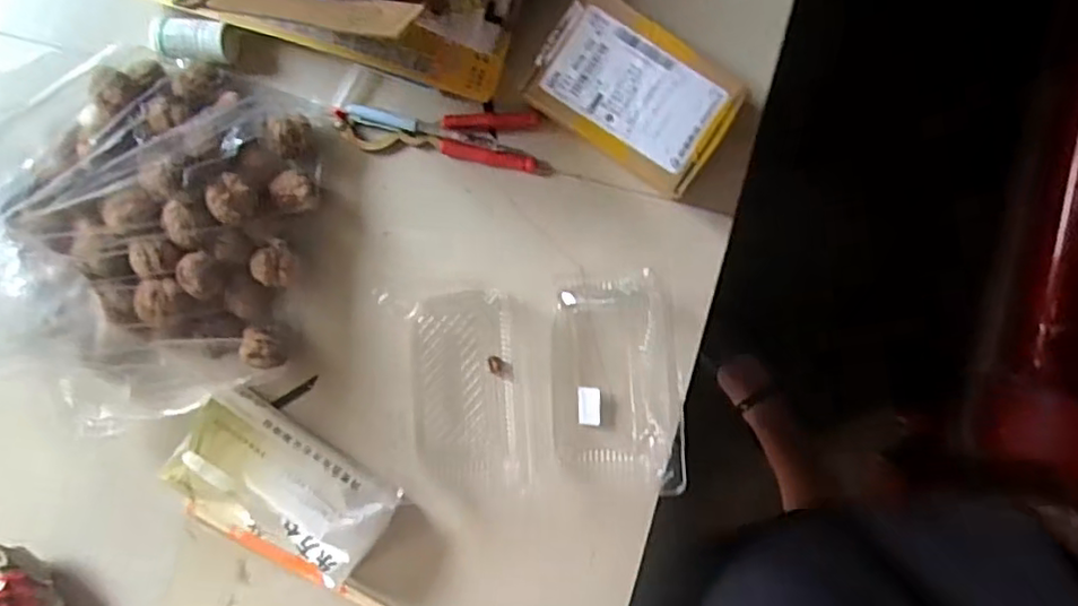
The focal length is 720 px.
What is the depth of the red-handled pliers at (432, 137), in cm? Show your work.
Edges: (343, 136), (549, 163)
Real span across the view ≈ 17.3 cm
Span in the image = √((549 - 343)² + (163 - 136)²) = 208 px
Depth = focal length · real span / span in the image = 720 · 17.3 / 208 = 59.9 cm
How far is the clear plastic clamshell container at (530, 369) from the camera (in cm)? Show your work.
Edges: (398, 377), (679, 377)
Real span across the view ≈ 23.2 cm
Span in the image = 679 - 398 = 281 px
Depth = focal length · real span / span in the image = 720 · 23.2 / 281 = 59.4 cm
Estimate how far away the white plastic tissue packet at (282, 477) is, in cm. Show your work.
Edges: (188, 431), (371, 548)
Real span across the view ≈ 18.4 cm
Span in the image = √((371 - 188)² + (548 - 431)²) = 217 px
Depth = focal length · real span / span in the image = 720 · 18.4 / 217 = 61.1 cm
